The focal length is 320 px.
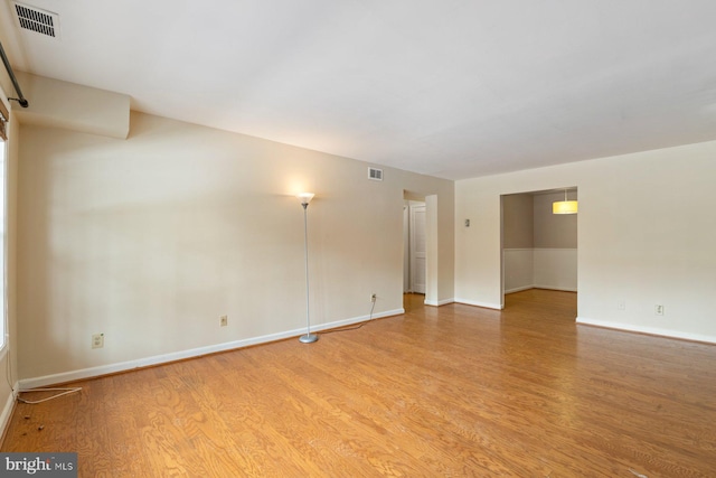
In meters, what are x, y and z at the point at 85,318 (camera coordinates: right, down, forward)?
(-2.40, 0.70, 2.82)

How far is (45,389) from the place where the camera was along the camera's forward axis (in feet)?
8.51

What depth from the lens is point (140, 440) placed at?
6.52 ft

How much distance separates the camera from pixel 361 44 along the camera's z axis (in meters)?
2.03

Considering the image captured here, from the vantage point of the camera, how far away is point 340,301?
464cm

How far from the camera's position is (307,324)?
14.0ft

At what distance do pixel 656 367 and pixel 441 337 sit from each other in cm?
210

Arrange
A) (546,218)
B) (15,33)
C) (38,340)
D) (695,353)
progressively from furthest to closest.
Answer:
(546,218), (695,353), (38,340), (15,33)

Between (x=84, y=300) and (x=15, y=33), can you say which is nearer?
(x=15, y=33)

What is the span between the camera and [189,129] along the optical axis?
338 cm

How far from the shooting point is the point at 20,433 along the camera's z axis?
6.61 ft

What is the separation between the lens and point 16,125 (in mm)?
2490

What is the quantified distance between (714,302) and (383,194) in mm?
4381

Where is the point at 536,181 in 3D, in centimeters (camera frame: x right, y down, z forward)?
(299, -95, 536)

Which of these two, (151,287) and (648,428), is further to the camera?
(151,287)

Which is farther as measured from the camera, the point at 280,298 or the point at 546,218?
the point at 546,218

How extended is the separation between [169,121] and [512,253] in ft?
24.4

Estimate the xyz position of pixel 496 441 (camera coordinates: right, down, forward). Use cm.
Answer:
(85, 124, 197)

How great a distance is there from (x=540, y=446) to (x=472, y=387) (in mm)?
803

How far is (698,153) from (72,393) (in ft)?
23.1

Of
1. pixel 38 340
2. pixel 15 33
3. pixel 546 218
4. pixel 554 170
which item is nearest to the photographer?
pixel 15 33

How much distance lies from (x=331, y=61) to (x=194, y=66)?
100cm

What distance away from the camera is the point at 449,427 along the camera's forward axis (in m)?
2.12
